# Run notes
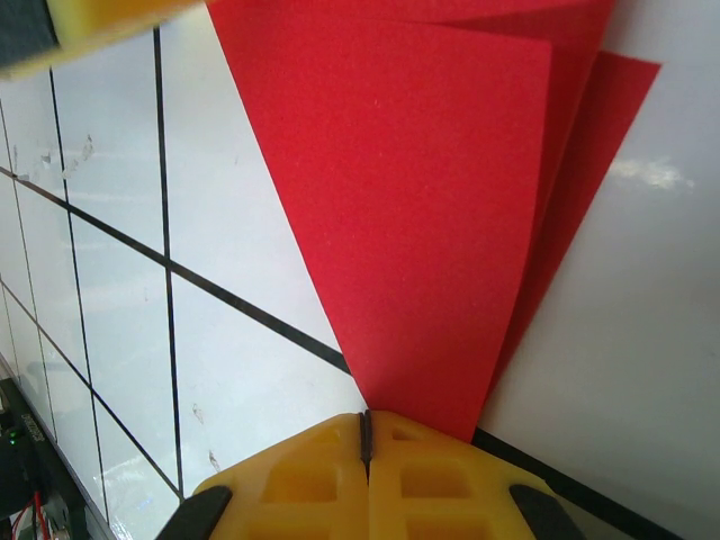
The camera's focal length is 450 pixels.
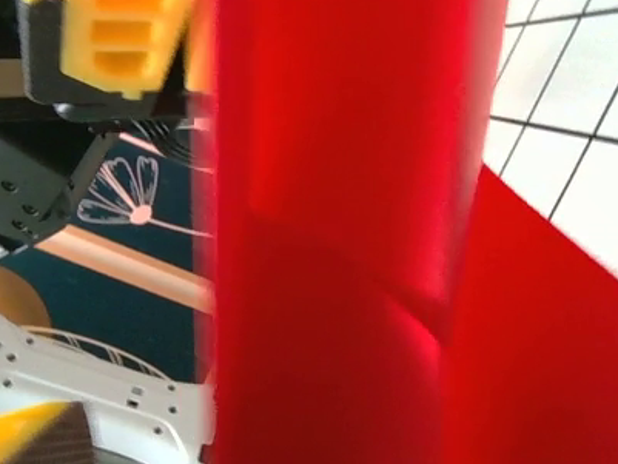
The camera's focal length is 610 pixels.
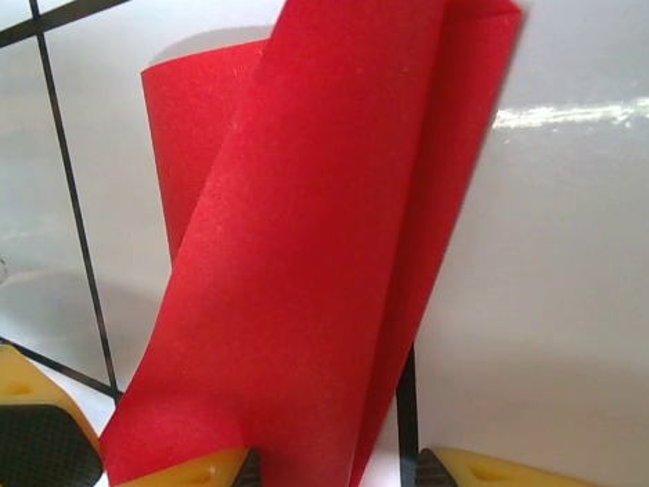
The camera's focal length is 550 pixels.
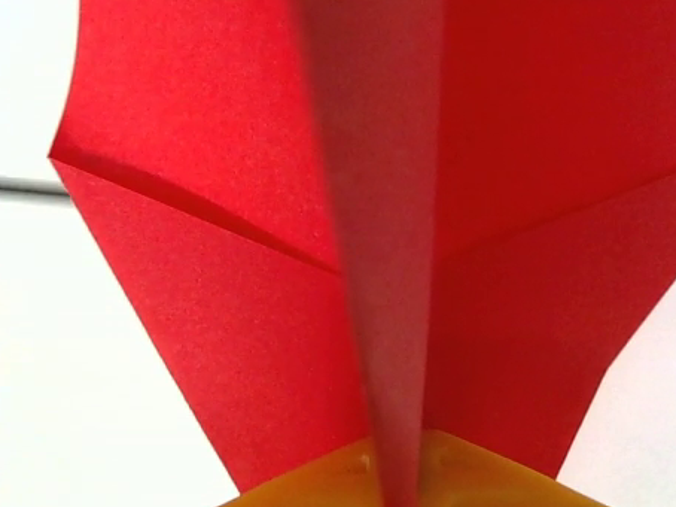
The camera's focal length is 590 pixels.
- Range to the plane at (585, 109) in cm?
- 8.5 cm
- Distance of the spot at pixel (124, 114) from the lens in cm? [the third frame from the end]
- 13.5 cm
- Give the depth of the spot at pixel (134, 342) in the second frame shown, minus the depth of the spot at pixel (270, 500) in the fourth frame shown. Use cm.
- 72.4 cm
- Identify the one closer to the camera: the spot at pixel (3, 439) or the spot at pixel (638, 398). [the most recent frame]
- the spot at pixel (638, 398)
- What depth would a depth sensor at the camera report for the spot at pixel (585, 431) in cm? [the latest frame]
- 13.7 cm
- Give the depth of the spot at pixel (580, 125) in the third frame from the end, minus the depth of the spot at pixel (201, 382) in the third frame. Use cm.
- 35.7 cm
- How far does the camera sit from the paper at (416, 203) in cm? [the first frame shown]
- 7.3 cm
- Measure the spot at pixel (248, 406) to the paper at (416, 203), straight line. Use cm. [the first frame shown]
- 8.6 cm
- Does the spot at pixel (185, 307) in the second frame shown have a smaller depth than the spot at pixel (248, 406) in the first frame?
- no
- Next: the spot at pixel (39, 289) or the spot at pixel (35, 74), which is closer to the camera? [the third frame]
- the spot at pixel (35, 74)
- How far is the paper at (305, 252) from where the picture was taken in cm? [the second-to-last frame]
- 7.2 cm
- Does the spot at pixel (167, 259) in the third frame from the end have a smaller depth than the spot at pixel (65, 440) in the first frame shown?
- no
